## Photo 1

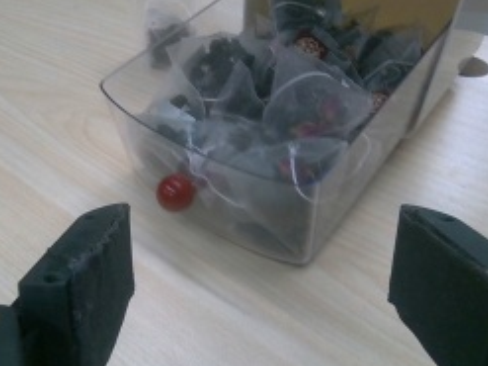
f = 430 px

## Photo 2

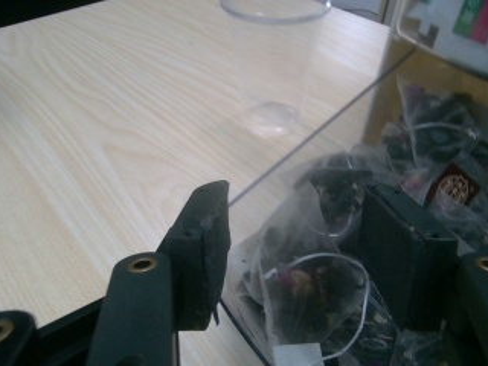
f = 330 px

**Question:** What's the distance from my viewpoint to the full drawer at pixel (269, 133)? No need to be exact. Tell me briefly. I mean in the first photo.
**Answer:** The full drawer at pixel (269, 133) sits about 195 mm away.

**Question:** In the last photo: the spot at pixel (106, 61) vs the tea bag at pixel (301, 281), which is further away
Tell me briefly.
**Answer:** The spot at pixel (106, 61) is further away.

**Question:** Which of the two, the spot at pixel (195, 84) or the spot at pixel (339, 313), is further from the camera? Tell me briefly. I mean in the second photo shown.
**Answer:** The spot at pixel (195, 84).

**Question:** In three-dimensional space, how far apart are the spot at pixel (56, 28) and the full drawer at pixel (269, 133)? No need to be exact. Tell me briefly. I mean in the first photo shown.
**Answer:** approx 319 mm

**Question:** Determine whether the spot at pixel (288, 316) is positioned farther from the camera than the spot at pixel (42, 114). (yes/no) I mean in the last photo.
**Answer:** No

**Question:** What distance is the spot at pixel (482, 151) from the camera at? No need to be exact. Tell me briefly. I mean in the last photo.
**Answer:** 153 mm, roughly.

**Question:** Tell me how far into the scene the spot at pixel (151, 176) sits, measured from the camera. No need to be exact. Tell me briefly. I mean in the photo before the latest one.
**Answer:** Roughly 224 mm from the viewpoint.

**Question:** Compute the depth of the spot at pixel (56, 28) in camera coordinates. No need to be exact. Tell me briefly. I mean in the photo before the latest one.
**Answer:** 414 mm, roughly.

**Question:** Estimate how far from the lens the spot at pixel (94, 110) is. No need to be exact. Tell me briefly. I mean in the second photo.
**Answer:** It's about 296 mm away.

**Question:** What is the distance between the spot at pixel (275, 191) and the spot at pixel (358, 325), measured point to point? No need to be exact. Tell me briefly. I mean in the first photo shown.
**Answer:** 70 mm

